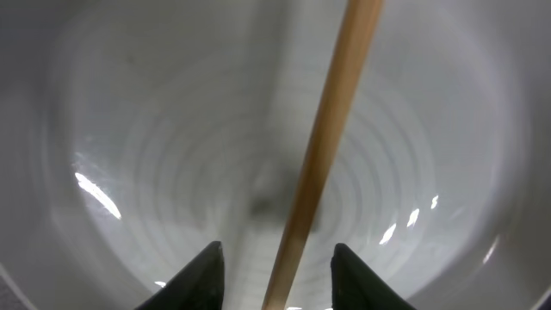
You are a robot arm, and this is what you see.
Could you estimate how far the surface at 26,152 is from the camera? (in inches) 4
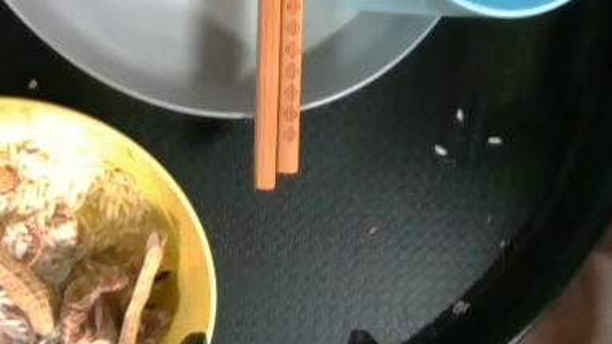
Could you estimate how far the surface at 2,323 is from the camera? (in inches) 7
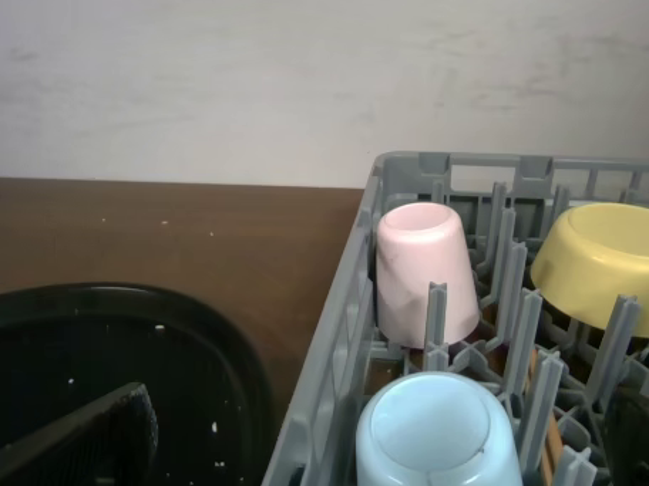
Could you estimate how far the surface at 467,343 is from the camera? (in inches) 13
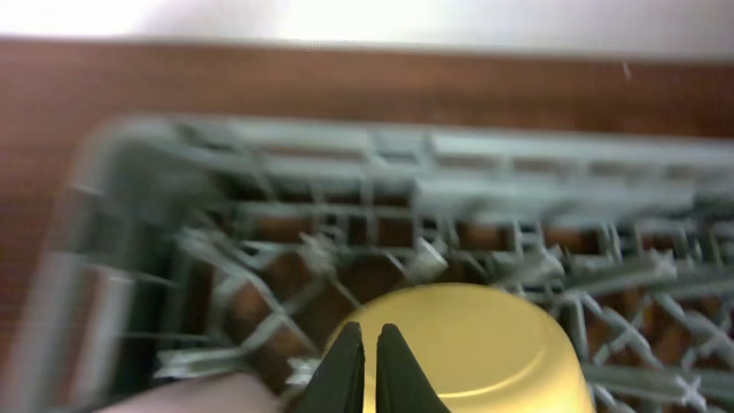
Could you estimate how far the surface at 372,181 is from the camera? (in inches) 9
